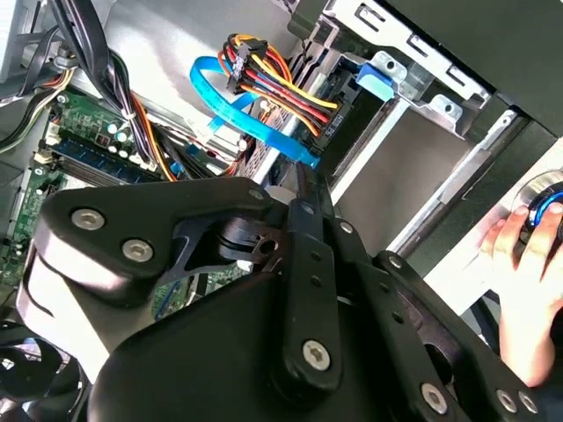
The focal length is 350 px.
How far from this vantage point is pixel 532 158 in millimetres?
159

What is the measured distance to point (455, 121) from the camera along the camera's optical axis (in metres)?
0.164

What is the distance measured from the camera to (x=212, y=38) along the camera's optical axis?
0.281m

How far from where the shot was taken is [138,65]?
0.287m

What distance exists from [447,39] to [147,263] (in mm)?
134

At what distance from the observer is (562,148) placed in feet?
1.156

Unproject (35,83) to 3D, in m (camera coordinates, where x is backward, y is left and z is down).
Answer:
(-0.228, 0.162, -0.083)

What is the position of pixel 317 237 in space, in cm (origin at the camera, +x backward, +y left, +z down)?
(-11.2, -1.2, 0.9)

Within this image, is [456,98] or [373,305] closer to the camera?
[373,305]

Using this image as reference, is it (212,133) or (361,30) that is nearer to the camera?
(361,30)

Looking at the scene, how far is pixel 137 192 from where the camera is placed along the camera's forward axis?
89 mm

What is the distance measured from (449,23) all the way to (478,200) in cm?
8.3

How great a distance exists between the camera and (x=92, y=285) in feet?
0.229

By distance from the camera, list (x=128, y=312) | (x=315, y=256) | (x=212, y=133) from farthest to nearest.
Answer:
(x=212, y=133) → (x=315, y=256) → (x=128, y=312)

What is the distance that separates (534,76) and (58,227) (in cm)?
17.5

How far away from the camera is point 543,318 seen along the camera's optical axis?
1.287 ft

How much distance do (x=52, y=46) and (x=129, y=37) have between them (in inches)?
2.69

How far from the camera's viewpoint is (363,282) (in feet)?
0.315

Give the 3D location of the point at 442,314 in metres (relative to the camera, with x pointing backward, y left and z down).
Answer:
(-0.106, -0.050, 0.033)

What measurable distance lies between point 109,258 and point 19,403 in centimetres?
32.4

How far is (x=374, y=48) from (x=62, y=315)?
154mm

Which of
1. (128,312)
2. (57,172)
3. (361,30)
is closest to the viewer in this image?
(128,312)

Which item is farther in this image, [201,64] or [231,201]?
[201,64]
